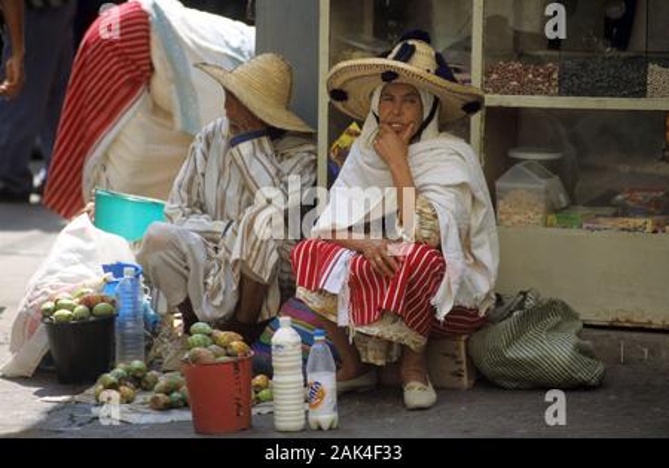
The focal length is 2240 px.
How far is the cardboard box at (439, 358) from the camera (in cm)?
807.6
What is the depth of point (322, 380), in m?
7.211
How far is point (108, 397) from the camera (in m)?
7.864
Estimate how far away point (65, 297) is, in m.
8.501
